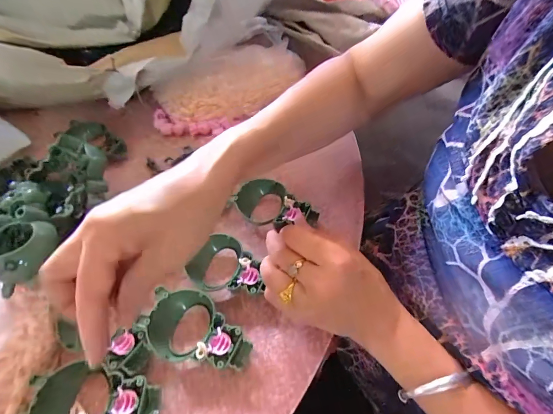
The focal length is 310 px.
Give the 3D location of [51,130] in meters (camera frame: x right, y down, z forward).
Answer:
(-0.346, -0.117, 0.482)

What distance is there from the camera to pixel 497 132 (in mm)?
199

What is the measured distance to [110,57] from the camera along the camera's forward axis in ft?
1.505

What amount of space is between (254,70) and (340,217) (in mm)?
268

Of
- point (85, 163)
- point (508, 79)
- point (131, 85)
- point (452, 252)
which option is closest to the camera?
point (508, 79)

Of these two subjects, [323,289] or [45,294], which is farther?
[323,289]

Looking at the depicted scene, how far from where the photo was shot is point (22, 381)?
25.7 cm

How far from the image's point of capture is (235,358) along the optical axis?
26.3cm

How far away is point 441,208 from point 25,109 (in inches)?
25.00

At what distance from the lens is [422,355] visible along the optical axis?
0.259 m

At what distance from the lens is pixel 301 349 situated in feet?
0.917

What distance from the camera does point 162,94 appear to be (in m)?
0.482

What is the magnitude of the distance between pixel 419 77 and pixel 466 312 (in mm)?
222

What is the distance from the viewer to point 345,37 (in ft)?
1.658

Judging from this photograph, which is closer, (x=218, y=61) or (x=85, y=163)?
(x=85, y=163)

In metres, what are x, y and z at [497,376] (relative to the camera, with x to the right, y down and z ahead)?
(0.150, 0.115, 0.213)

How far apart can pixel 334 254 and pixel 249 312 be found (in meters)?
0.108

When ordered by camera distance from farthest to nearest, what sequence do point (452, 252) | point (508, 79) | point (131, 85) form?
point (131, 85)
point (452, 252)
point (508, 79)

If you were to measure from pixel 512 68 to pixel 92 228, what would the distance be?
0.267 m

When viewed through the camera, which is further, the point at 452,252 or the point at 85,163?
the point at 85,163

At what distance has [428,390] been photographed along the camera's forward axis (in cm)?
24.2

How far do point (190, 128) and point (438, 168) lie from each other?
33.3cm

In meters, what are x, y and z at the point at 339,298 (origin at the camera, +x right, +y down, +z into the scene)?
(0.048, 0.071, 0.243)
